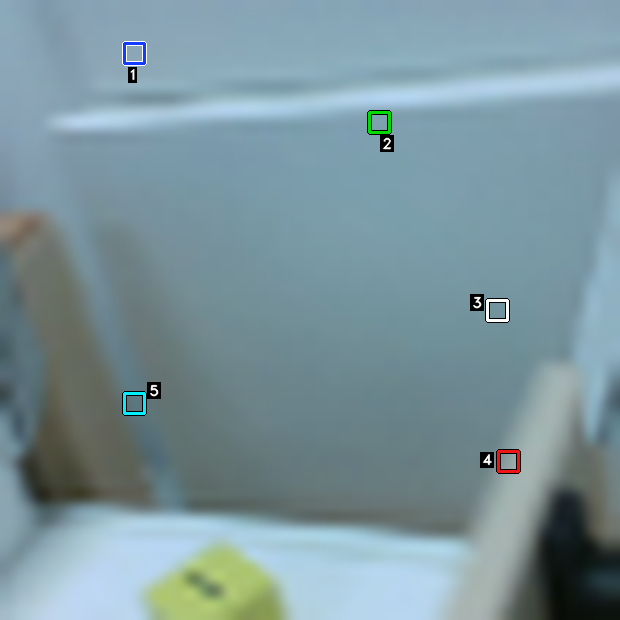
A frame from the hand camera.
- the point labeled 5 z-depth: 63.4 cm
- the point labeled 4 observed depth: 37.4 cm
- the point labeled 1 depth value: 54.4 cm
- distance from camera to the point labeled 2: 50.1 cm
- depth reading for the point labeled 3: 52.3 cm
